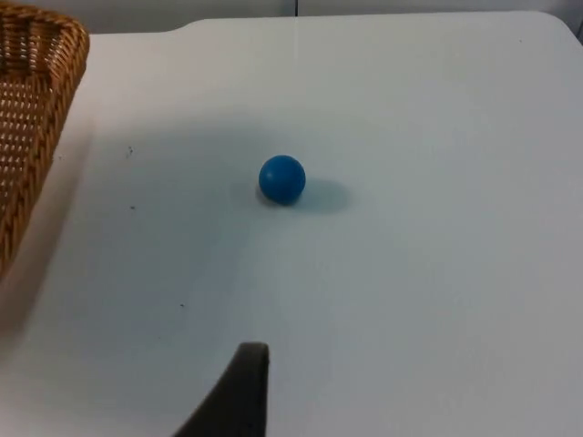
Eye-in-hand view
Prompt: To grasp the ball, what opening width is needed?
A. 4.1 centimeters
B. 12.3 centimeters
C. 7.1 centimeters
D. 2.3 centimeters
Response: A

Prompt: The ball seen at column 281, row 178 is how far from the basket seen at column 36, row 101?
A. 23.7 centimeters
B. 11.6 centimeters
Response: A

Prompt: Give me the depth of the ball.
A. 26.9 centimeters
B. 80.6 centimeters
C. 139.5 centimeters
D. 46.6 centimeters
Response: D

